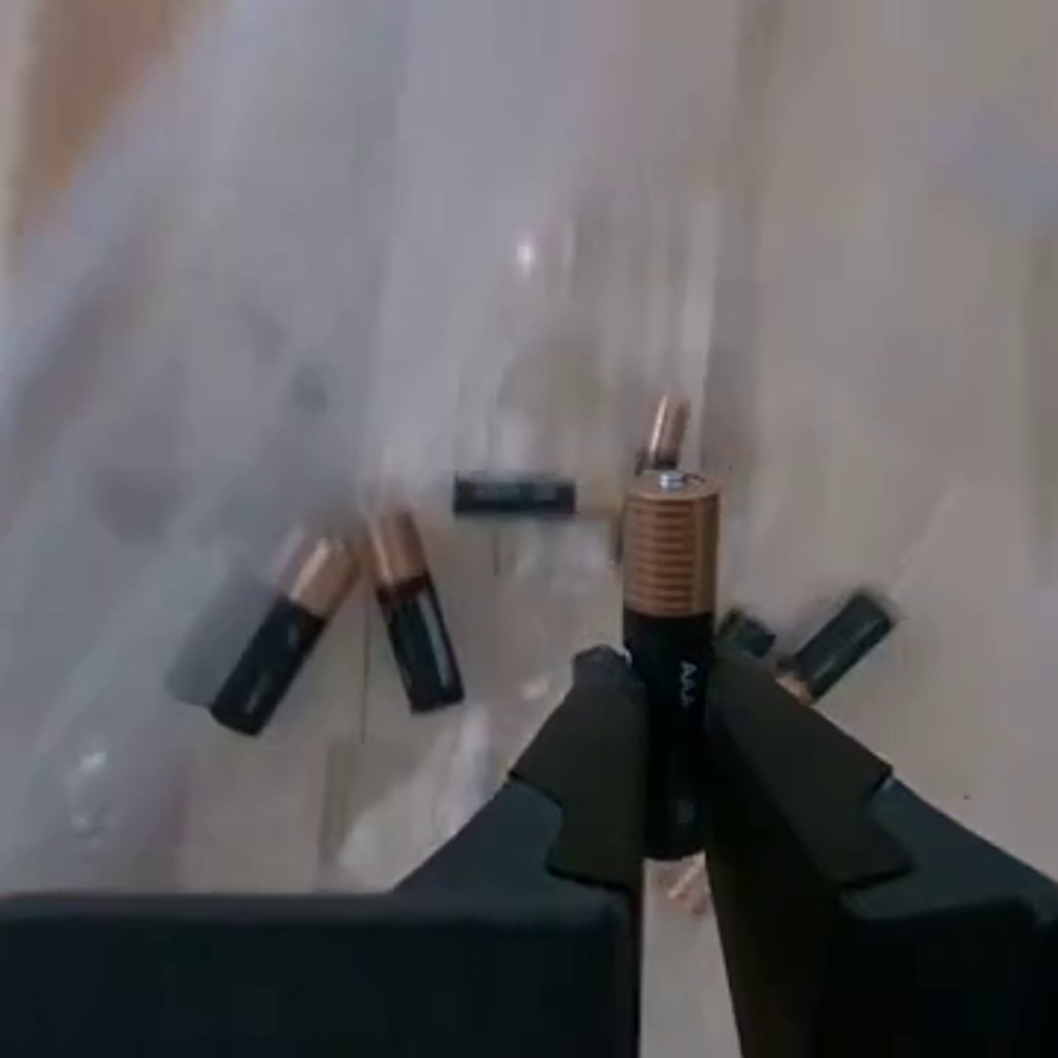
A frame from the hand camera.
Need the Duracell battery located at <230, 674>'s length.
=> 48 mm.
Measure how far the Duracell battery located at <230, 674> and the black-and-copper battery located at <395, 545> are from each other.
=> 50 mm.
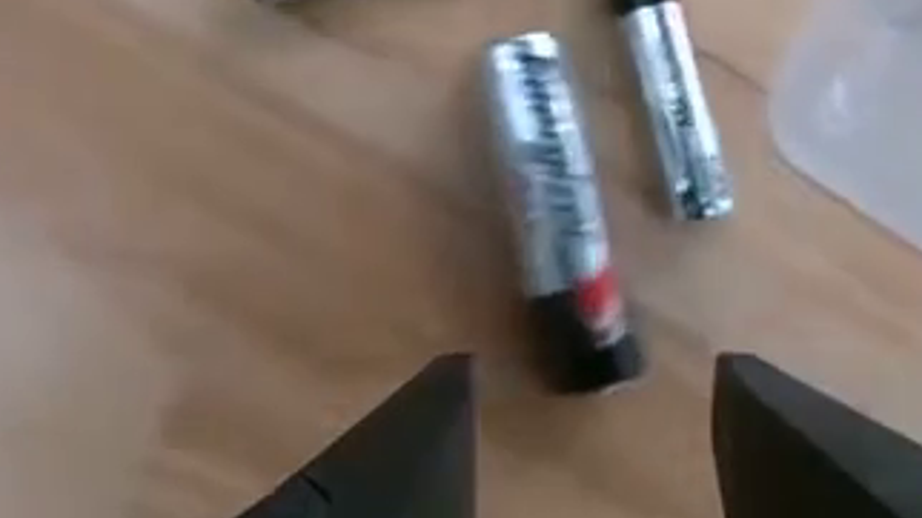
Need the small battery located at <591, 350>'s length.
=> 52 mm.
